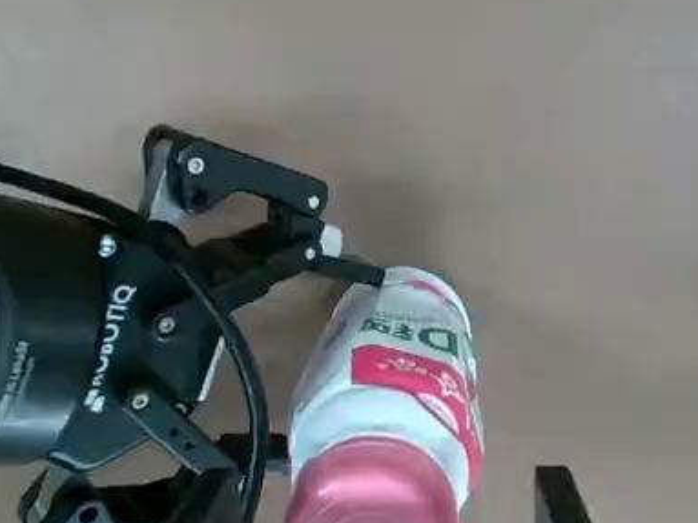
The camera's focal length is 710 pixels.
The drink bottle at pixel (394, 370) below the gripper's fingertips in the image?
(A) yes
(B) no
B
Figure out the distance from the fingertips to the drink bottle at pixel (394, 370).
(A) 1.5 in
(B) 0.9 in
A
